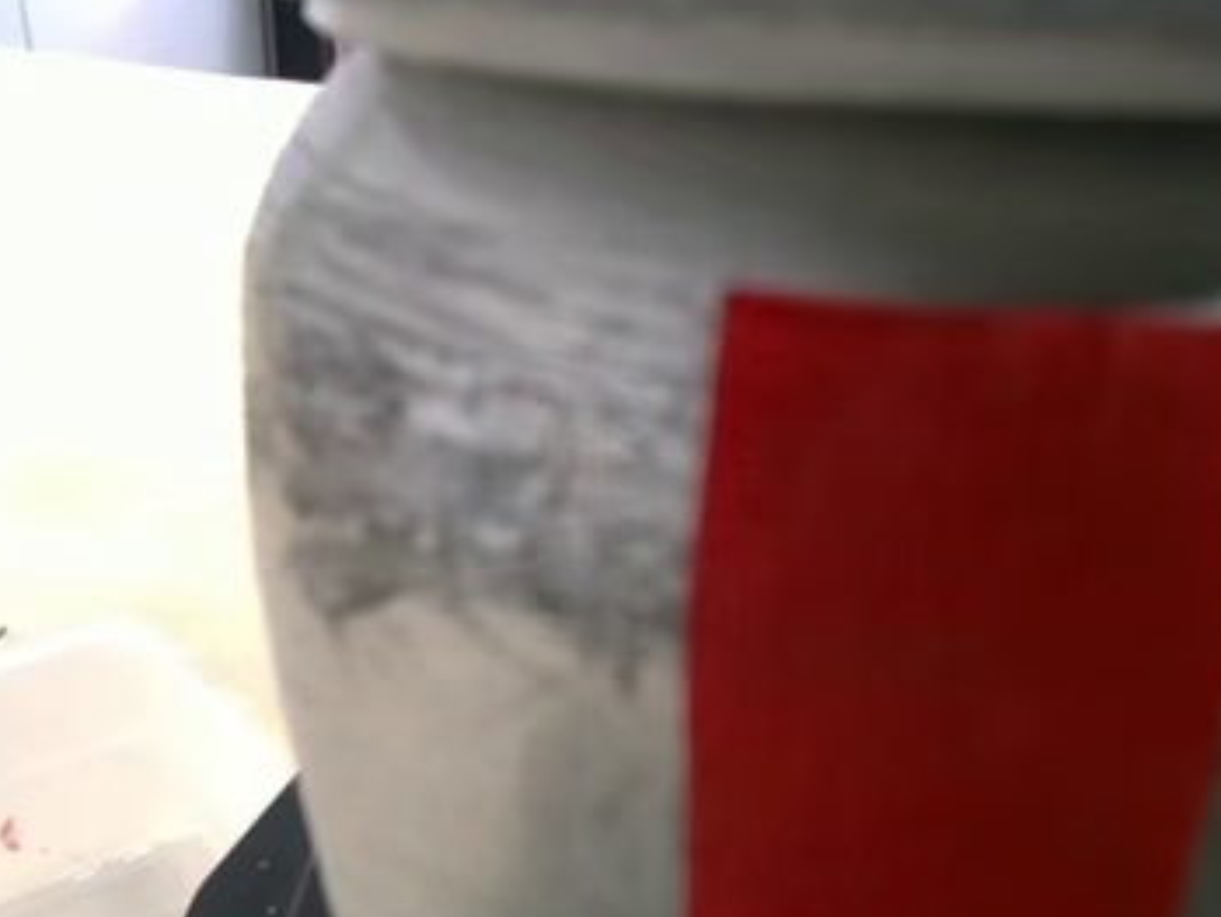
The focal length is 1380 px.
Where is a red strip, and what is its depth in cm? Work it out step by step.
Pixel: (975, 828)
Edges: (689, 815), (1194, 855)
Size in the image = √((1194 − 689)² + (855 − 815)²) = 507 px
Physical size ≈ 2.0 cm
Distance = focal length × physical size ÷ size in the image = 1380 × 2.0 ÷ 507 = 5.4 cm
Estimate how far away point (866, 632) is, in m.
0.053
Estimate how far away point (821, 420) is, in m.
0.052
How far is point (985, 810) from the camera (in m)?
0.054
